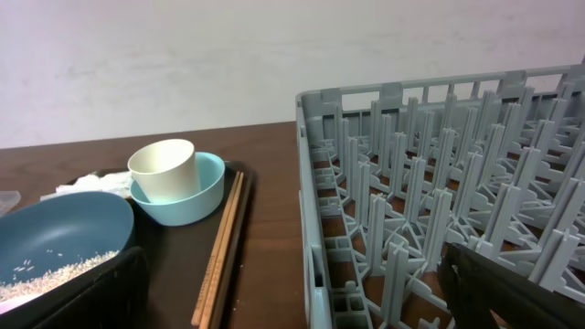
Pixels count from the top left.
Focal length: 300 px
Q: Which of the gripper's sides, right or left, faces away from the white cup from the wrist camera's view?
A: right
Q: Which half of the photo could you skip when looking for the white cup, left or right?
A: right
